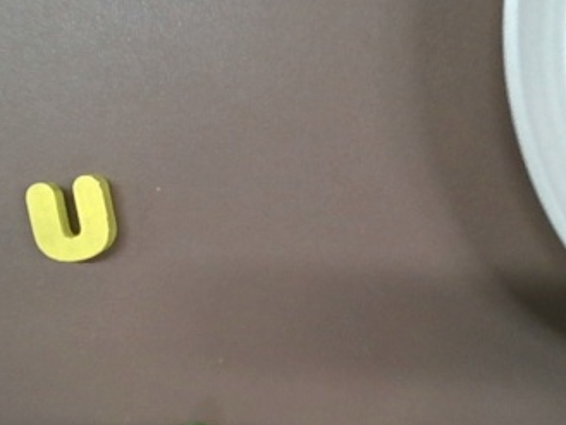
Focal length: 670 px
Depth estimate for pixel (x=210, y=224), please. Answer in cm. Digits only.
20.0

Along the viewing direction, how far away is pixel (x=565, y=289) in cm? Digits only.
19.7

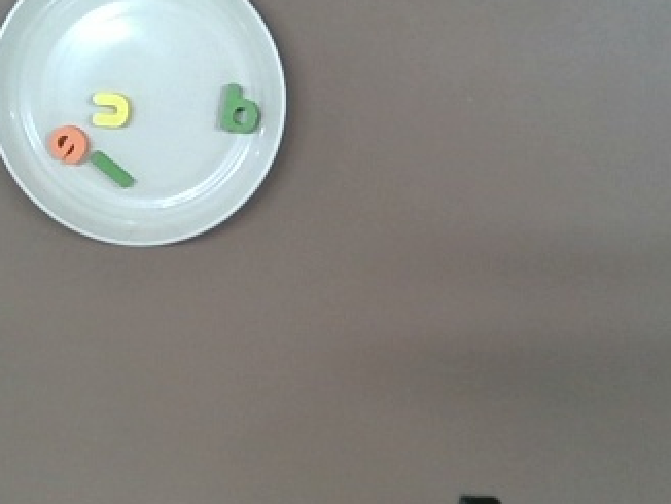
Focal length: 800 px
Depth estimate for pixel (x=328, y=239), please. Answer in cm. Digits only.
58.2

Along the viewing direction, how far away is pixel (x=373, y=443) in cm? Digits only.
62.3

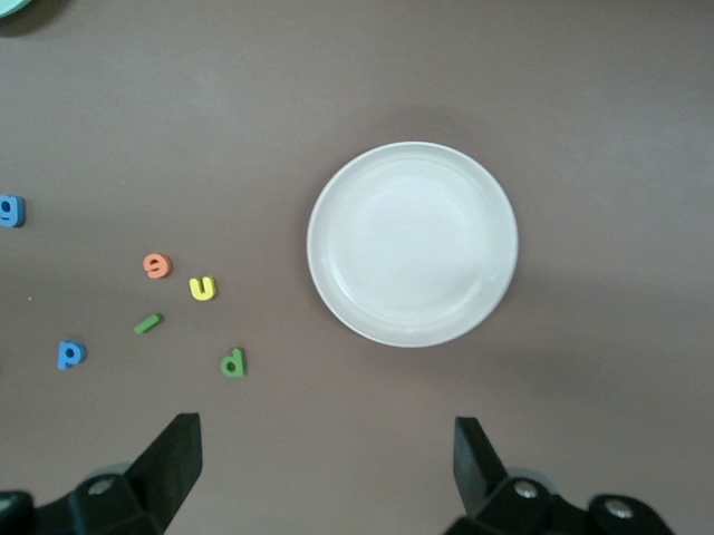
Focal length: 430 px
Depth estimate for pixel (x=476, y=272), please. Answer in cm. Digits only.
43.0

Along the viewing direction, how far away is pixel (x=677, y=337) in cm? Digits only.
43.7

